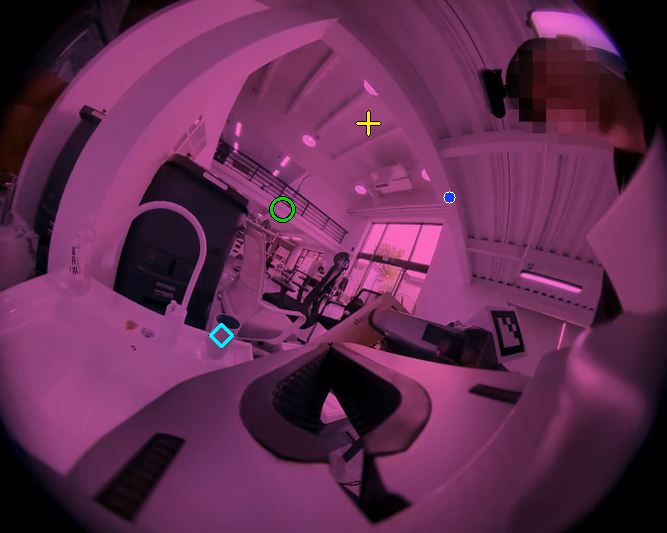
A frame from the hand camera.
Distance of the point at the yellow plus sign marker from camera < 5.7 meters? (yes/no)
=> yes
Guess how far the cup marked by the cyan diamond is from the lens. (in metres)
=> 0.36 meters
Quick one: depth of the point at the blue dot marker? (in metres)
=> 1.55 meters
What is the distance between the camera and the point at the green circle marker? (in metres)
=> 5.43 meters
